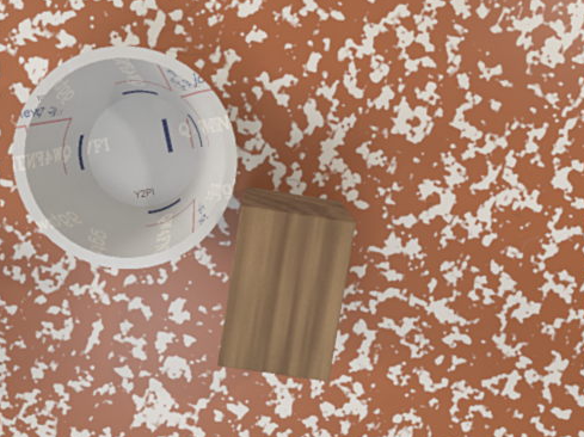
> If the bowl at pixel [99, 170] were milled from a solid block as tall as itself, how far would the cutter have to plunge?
36 mm
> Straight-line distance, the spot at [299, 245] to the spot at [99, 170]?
99 mm
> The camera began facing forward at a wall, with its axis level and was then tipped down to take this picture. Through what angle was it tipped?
79°
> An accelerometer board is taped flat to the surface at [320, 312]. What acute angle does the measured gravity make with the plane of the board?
90°
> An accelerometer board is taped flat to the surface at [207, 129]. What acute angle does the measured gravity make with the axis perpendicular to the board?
68°
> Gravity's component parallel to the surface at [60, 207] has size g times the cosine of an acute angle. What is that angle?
21°
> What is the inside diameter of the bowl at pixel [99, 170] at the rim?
76 mm
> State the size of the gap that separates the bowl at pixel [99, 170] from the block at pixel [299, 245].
5 mm
